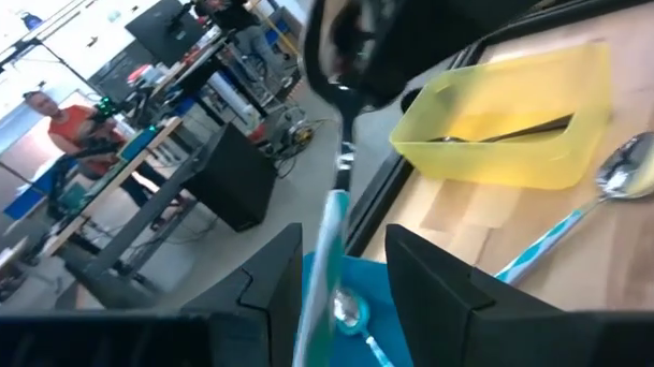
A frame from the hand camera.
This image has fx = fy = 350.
The light-blue handle at pixel (514, 270) is located 22.3 centimetres from the end effector's fingertips.
The approach depth from the fingertips to the yellow bin at pixel (485, 100) is about 33.2 centimetres.
Relative to my fingers, the yellow bin at pixel (485, 100) is on my right.
